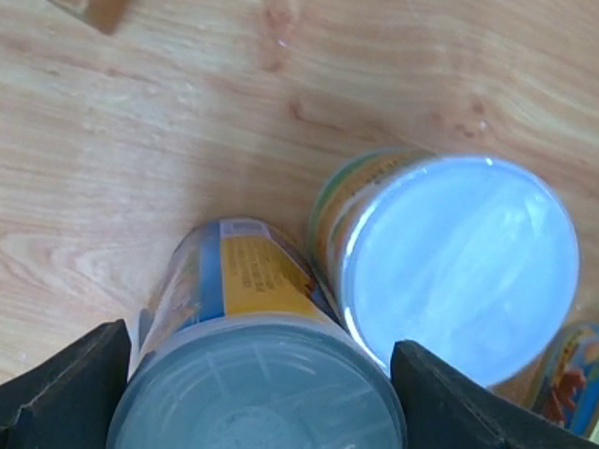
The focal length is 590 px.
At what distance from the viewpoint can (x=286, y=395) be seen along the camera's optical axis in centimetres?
12.0

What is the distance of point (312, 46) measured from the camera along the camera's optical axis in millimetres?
249

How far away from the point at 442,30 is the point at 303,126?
0.227 feet

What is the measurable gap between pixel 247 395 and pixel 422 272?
3.13 inches

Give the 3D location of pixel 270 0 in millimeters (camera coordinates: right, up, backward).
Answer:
(-12, 89, -245)

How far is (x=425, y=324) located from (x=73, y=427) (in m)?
0.115

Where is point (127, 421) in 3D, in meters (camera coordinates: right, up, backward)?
(-0.035, -0.041, -0.117)

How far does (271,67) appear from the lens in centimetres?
24.9

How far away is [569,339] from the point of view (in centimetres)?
27.4

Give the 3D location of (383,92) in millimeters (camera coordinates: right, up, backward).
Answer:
(35, 55, -255)

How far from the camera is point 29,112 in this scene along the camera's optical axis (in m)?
0.240

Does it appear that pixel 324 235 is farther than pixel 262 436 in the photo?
Yes

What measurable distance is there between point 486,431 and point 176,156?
0.624ft

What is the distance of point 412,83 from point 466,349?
12.0cm

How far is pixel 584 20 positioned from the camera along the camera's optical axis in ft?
0.854

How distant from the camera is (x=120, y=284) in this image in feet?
0.839

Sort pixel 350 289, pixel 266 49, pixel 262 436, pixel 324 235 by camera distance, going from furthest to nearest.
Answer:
pixel 266 49 > pixel 324 235 > pixel 350 289 > pixel 262 436

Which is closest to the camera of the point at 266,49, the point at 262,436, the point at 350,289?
the point at 262,436

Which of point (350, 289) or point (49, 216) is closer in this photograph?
point (350, 289)

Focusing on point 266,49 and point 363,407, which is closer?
point 363,407

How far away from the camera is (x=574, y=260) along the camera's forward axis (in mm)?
186

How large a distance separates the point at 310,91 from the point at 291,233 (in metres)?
0.060

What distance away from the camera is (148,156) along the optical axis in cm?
24.9
